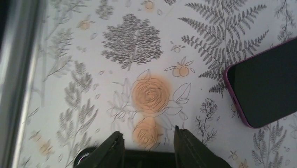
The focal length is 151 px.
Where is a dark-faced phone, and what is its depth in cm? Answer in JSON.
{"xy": [269, 87], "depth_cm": 15.7}
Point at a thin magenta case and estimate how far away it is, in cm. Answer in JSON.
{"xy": [227, 74], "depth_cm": 15.6}
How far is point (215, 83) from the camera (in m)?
0.161
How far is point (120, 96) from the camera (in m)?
0.155
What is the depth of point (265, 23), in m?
0.169
